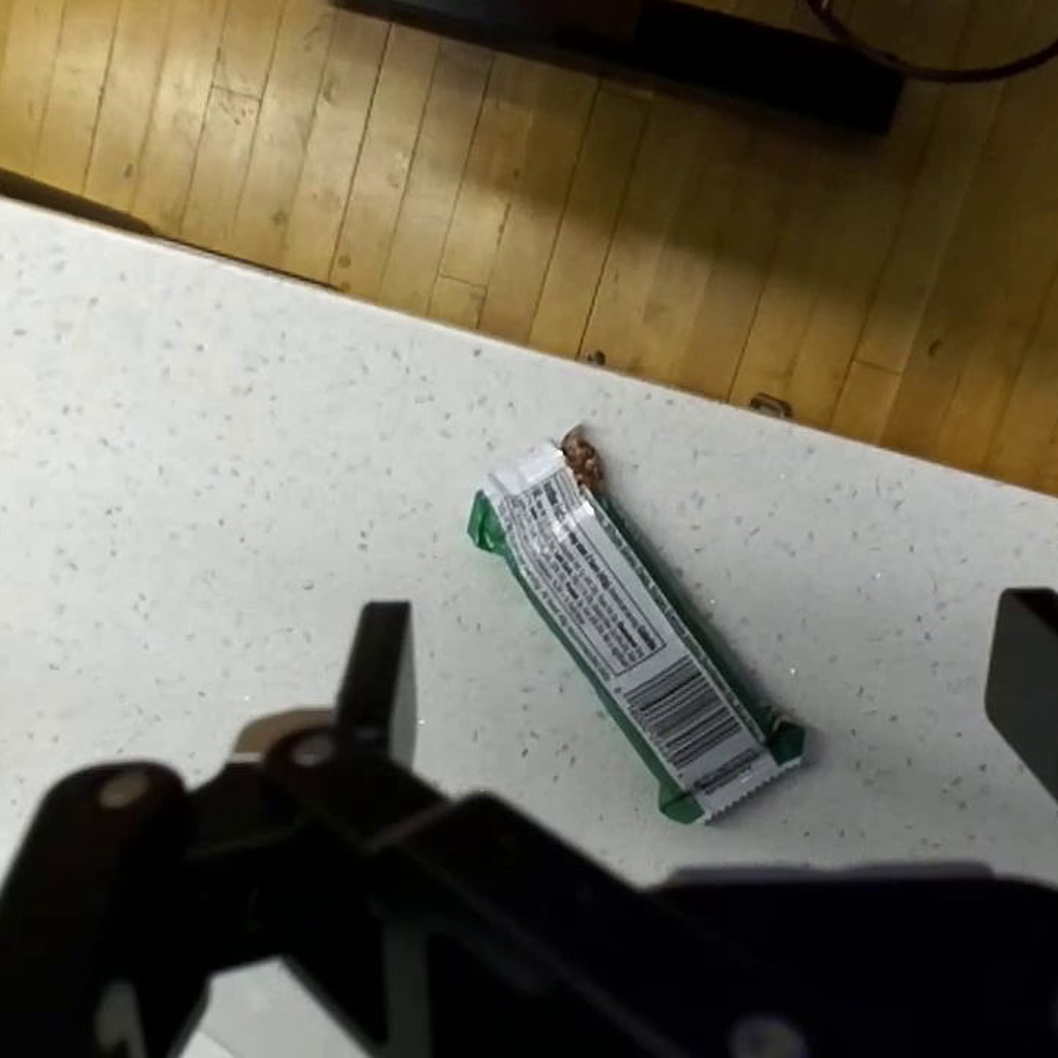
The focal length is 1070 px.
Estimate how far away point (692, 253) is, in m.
1.170
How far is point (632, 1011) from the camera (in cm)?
7.1
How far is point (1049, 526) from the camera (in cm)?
34.5
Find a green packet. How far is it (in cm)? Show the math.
Pixel: (710, 736)
Edge pixels: (517, 462), (749, 793)
Size in the image = √((749 − 517)² + (793 − 462)²) = 404 px
Physical size ≈ 13.2 cm
Distance = focal length × physical size / size in the image = 1070 × 13.2 / 404 = 35.0 cm
